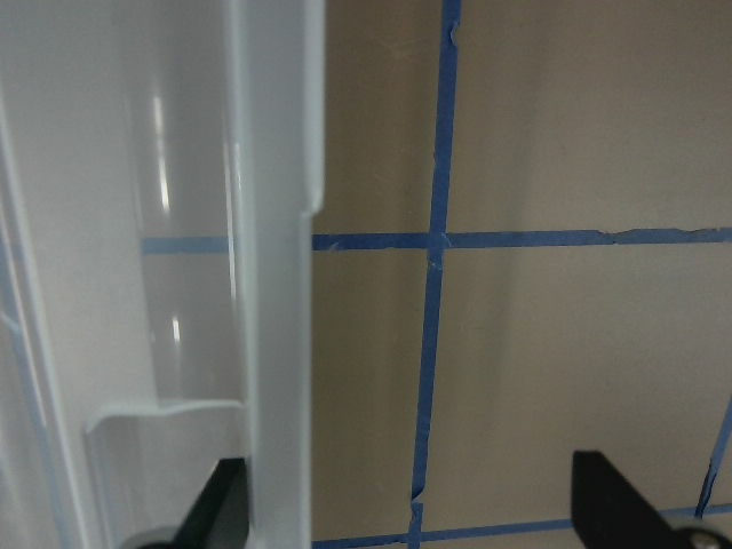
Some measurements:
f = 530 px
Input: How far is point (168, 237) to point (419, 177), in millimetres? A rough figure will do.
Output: 147 millimetres
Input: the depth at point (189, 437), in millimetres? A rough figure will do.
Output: 353 millimetres
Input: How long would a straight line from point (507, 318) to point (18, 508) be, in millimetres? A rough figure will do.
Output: 352 millimetres
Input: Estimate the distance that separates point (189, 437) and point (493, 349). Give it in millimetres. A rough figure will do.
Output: 211 millimetres
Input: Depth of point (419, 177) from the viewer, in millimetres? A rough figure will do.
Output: 308 millimetres
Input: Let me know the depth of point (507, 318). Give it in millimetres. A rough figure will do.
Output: 350 millimetres
